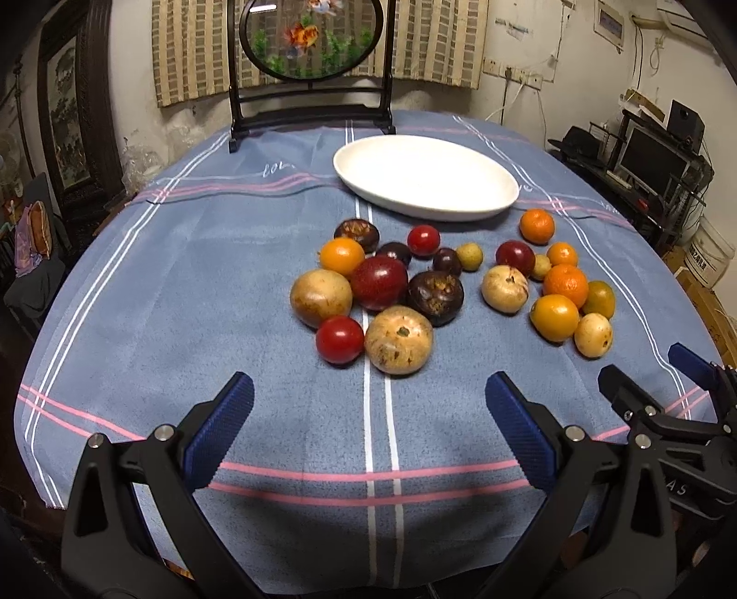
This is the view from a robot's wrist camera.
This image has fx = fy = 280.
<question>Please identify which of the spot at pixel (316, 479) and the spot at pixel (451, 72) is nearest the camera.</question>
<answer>The spot at pixel (316, 479).</answer>
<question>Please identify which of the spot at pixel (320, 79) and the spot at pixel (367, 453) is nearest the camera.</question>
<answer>The spot at pixel (367, 453).</answer>
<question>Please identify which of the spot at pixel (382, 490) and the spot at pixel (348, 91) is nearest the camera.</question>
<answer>The spot at pixel (382, 490).</answer>
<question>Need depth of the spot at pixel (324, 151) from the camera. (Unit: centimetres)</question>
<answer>44.7 centimetres.</answer>
